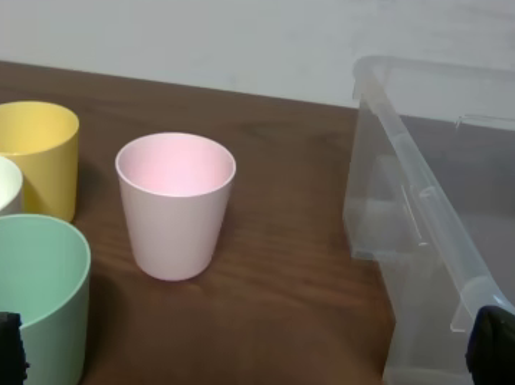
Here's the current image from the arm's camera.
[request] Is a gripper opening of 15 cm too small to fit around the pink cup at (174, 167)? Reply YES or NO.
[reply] NO
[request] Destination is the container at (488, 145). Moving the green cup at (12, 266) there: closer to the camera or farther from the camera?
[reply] farther
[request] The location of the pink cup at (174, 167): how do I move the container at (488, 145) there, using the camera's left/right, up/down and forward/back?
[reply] left 25.5 cm, down 1.8 cm and back 4.6 cm
